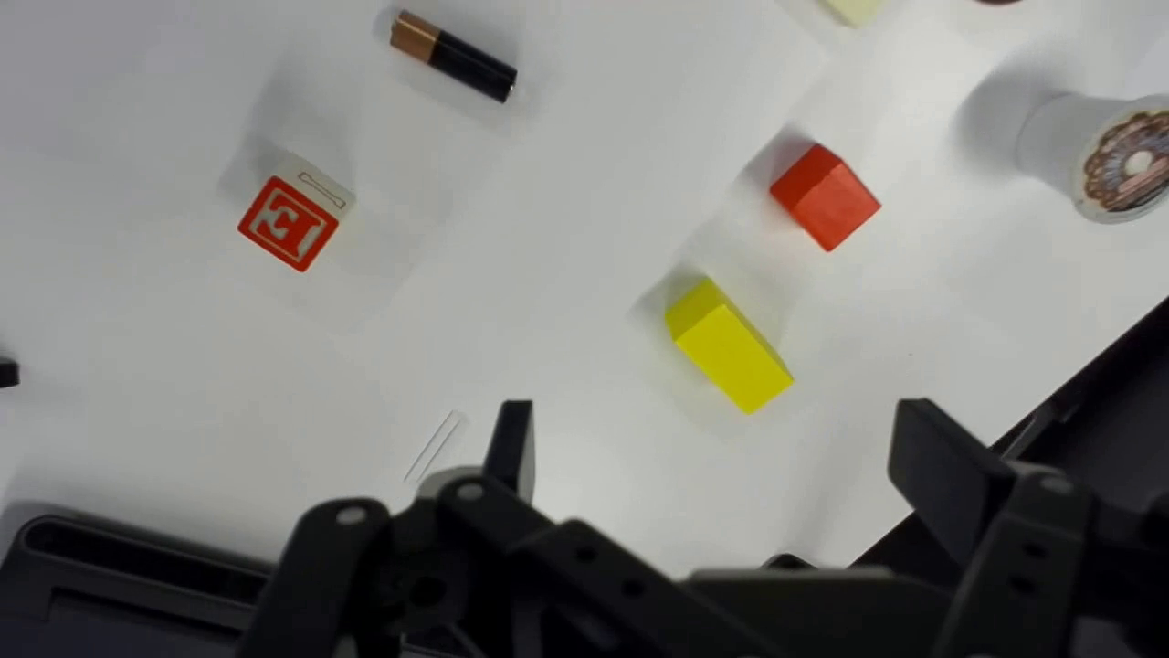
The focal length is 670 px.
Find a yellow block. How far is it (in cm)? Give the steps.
Location: (731, 350)
Edge pixels: (681, 298), (771, 400)
Size in pixels = sqrt((771 - 681)**2 + (400 - 298)**2) = 136 px
True size ~ 6.7 cm
Distance = focal length * true size / size in pixels = 670 * 6.7 / 136 = 33.0 cm
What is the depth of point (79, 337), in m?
0.308
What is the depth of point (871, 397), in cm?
36.3
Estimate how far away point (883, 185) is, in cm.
30.2
